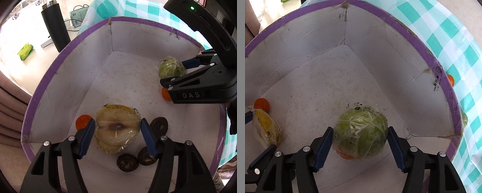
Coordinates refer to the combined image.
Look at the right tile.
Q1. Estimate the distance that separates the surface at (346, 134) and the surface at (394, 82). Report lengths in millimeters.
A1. 112mm

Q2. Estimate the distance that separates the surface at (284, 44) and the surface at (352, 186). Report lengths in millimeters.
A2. 275mm

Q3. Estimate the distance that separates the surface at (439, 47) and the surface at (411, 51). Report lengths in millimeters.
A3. 217mm

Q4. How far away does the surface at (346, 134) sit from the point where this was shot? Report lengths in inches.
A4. 3.5in

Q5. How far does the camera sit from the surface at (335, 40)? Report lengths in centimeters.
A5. 18.6cm

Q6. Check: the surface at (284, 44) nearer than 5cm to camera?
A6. no

